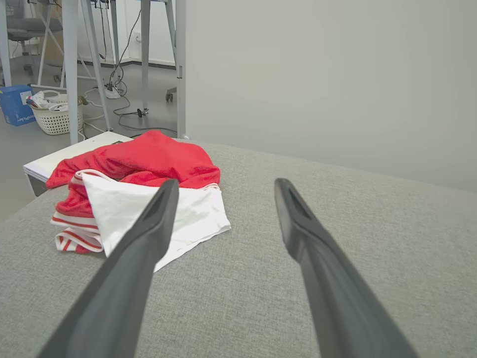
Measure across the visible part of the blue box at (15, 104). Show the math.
Actual size ≈ 22.2 cm
Edge pixels: (13, 86), (19, 125)
Size in pixels = √((19 − 13)² + (125 − 86)²) = 39 px
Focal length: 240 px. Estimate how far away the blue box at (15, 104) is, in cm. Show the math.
Depth = focal length × actual size ÷ size in pixels = 240 × 22.2 ÷ 39 = 136.6 cm
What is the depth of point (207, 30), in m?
0.609
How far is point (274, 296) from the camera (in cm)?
21.6
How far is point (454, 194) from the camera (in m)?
0.393
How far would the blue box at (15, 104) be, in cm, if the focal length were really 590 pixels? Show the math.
Depth = focal length × actual size ÷ size in pixels = 590 × 22.2 ÷ 39 = 335.8 cm
